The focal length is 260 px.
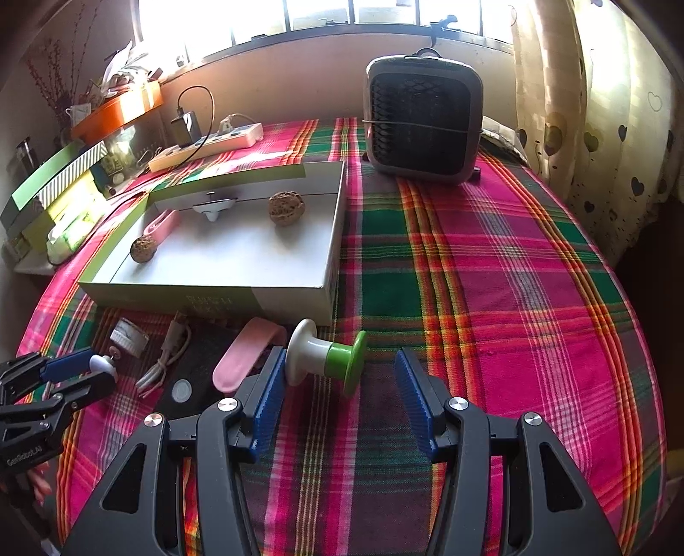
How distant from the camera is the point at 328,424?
116mm

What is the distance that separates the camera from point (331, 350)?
0.111 meters

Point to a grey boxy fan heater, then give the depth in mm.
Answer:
(423, 119), 196 mm

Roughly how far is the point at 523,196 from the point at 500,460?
0.271 m

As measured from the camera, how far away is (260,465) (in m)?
0.102

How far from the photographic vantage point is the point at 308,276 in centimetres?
17.6

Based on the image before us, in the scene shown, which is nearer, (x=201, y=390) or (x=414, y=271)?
(x=201, y=390)

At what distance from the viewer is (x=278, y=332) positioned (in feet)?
0.428

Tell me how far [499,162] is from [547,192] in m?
0.086

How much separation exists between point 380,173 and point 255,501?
29.6 cm

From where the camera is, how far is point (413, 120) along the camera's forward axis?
0.200 metres

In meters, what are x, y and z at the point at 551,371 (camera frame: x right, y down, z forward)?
(0.128, 0.051, 0.114)

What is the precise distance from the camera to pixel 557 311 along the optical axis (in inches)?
5.47

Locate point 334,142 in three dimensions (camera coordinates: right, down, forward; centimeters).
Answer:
(-0.7, -21.7, 35.3)

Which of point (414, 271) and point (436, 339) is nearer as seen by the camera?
point (436, 339)

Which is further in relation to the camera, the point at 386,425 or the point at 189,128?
the point at 189,128

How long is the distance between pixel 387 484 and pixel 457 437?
54mm

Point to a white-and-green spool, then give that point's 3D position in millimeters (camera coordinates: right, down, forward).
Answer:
(326, 359), at (-6, 31, 109)

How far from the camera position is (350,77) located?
427 mm
